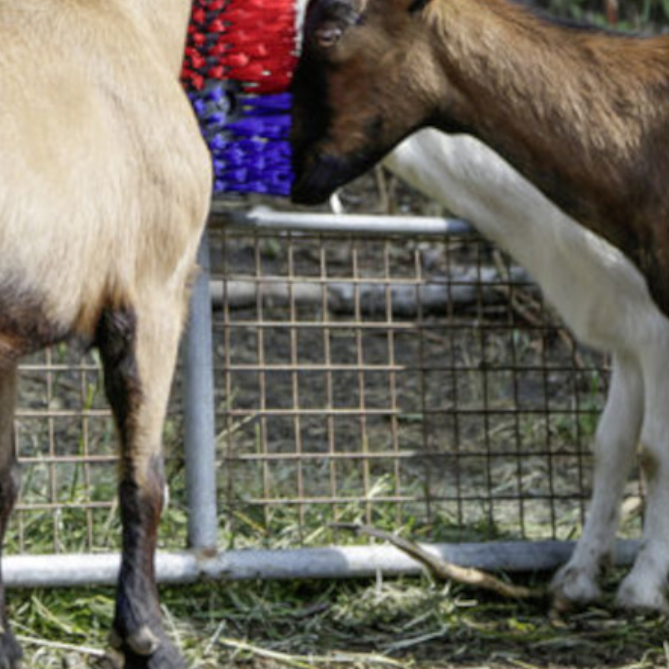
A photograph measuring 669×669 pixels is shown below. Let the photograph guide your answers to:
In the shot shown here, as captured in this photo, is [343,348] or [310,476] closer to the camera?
[310,476]

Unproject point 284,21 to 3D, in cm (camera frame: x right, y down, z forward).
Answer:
(-13, -80, 590)

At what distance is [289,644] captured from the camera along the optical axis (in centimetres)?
596

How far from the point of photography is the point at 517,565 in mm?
6569

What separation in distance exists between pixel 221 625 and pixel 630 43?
1.87 m

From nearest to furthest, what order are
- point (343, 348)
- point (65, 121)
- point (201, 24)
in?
point (65, 121), point (201, 24), point (343, 348)

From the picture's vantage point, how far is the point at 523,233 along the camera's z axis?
6.66m

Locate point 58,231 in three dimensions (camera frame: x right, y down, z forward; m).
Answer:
(-0.58, -0.22, 4.85)

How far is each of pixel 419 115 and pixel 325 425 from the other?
6.67 feet

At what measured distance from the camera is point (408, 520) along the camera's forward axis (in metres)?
7.00

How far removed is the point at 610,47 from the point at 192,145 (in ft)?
4.60

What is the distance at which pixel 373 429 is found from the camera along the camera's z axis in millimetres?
8395

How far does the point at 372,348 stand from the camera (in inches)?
365

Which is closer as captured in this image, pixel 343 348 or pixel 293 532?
pixel 293 532

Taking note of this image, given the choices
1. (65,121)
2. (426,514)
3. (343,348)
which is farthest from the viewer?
(343,348)

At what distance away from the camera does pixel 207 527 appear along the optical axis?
6.19 m

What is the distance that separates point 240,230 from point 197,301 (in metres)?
0.29

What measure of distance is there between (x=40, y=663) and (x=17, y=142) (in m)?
1.51

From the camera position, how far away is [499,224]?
6688 millimetres

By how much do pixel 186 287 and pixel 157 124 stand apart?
1.29 feet

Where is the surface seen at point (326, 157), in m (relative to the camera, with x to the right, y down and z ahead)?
(-0.02, -0.46, 6.00)

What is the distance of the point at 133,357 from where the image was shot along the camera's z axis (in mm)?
5139
